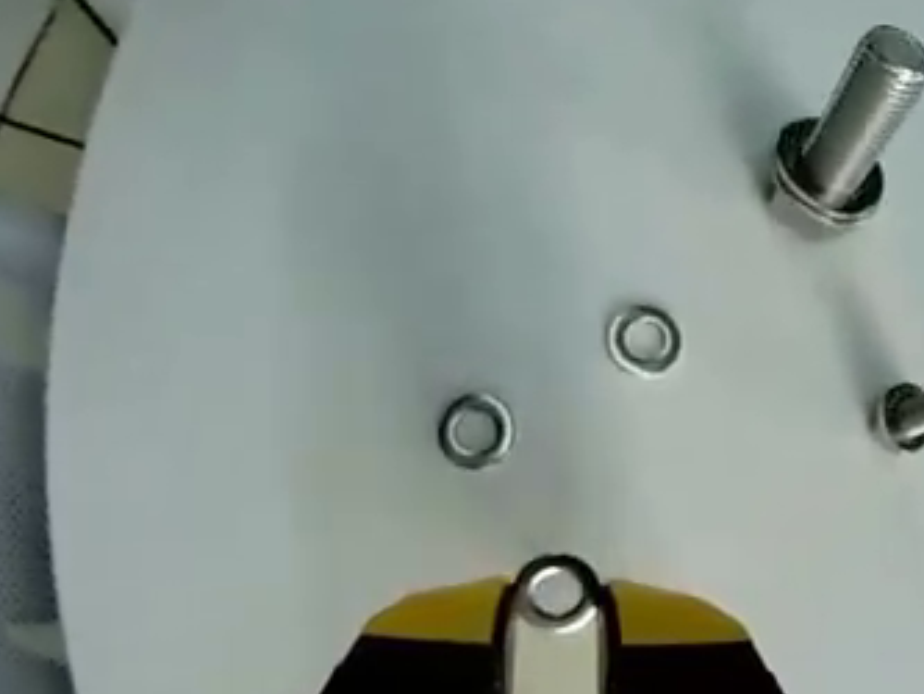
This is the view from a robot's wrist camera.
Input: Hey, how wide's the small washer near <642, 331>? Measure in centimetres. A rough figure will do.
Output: 2
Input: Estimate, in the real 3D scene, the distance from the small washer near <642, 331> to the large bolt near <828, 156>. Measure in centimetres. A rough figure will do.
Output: 7
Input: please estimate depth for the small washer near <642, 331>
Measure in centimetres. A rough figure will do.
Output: 16
